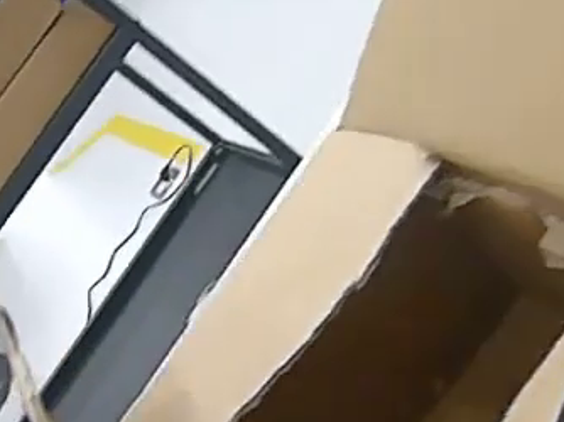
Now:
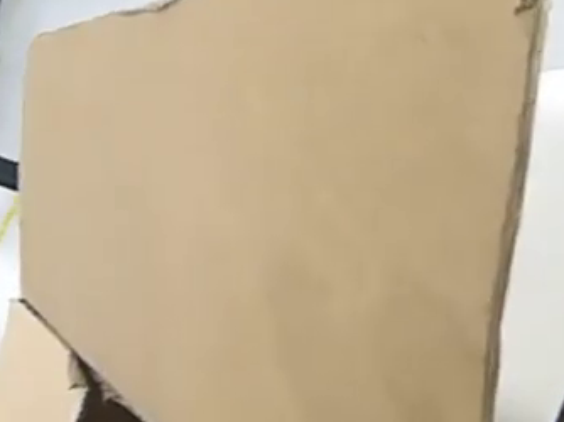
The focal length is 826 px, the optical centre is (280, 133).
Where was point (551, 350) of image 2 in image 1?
out of view
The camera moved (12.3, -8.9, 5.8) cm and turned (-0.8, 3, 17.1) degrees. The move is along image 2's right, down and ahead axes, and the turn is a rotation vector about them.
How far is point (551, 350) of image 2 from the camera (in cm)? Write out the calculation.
In image 1: out of view, so can't triangulate
Depth ≈ 32.3 cm
